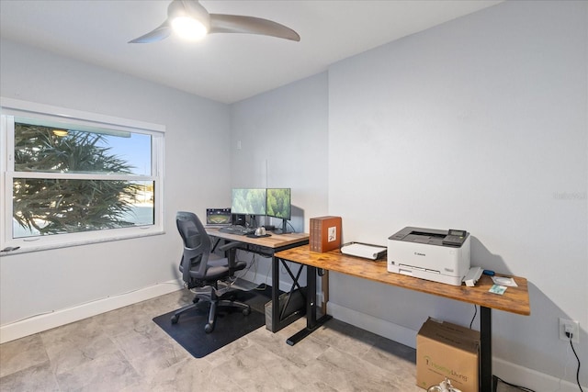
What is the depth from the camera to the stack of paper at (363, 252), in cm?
209.0
